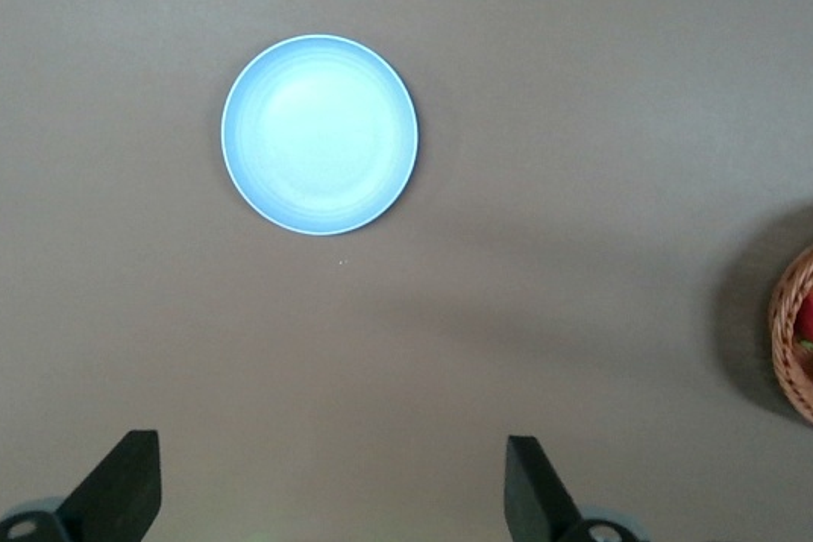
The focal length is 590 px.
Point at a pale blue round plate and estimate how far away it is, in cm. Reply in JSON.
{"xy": [320, 134], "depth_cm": 61.2}
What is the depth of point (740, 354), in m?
0.66
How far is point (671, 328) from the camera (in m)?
0.65
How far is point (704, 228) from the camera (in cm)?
62.6
